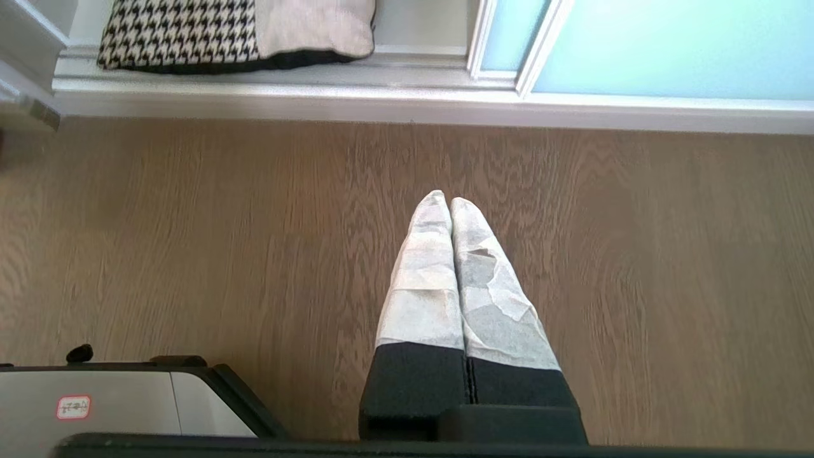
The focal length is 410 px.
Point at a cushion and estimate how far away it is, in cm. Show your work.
Position in the image: (242, 32)
Opposite edges: (101, 36), (374, 36)
Size in pixels = 374 - 101 = 273 px
Real size ~ 40.5 cm
Distance from the camera = focal length * real size / size in pixels = 410 * 40.5 / 273 = 60.8 cm
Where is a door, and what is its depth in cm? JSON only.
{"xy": [668, 44], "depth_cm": 56.5}
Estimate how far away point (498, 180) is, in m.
0.737
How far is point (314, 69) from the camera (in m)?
0.711
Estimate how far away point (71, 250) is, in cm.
70.0
